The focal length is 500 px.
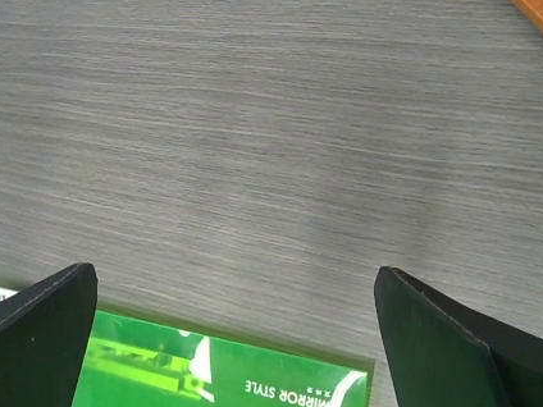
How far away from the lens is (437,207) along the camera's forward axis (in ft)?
0.930

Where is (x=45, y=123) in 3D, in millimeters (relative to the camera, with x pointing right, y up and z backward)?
(-180, 64, -389)

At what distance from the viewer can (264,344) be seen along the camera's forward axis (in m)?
0.315

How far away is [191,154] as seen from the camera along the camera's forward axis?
34.1cm

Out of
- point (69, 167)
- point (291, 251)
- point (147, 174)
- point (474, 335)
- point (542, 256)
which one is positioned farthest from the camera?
point (69, 167)

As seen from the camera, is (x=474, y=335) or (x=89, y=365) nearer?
(x=474, y=335)

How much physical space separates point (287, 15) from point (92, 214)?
0.197 m

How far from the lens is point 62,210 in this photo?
378 millimetres

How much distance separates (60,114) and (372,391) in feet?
0.985

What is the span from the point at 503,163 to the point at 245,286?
0.544 feet

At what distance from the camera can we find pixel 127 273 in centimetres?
35.3

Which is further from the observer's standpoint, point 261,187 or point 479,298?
point 261,187

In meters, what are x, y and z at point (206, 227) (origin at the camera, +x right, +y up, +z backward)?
(-0.043, -0.016, -0.333)

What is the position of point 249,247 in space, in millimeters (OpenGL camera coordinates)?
(-15, -28, -322)

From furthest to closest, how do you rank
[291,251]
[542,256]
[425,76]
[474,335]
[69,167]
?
[69,167] > [291,251] > [425,76] > [542,256] > [474,335]

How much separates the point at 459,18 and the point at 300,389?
9.02 inches

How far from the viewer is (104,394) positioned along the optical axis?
13.68 inches

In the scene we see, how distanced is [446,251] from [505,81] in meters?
0.096

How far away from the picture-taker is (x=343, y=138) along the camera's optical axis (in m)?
0.304

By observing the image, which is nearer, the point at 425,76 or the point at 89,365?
the point at 425,76

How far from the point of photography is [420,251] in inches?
11.23

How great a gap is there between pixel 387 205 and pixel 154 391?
0.643 ft

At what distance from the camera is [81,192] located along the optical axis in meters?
0.372
